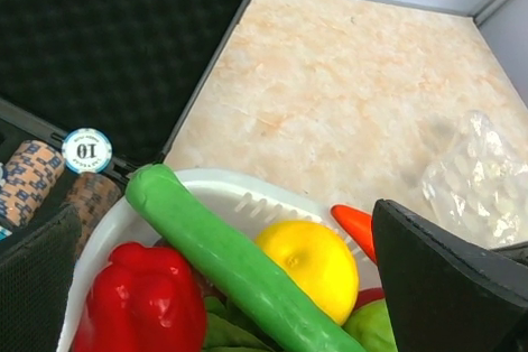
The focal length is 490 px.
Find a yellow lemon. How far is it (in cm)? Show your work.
Location: (308, 250)
Endpoints: (280, 223), (356, 298)
Size in the image = √((356 - 280)² + (298 - 223)²) = 107 px
Real size ≈ 6.4 cm
Depth = focal length × real size / size in the image = 490 × 6.4 / 107 = 29.3 cm
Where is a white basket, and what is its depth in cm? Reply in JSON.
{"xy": [246, 200], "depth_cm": 33.1}
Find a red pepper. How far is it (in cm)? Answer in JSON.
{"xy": [142, 323], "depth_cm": 23.8}
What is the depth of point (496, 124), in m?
0.774
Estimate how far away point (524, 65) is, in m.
0.908
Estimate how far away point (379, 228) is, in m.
0.141
